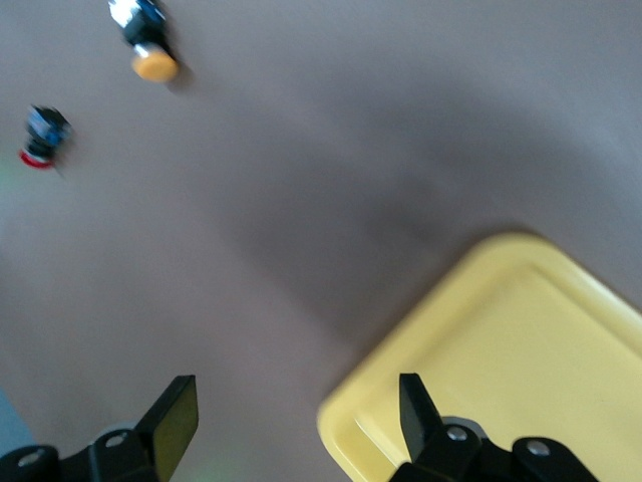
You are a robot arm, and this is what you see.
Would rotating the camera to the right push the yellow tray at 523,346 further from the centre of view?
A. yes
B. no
B
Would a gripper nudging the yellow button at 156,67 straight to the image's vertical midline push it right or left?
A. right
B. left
A
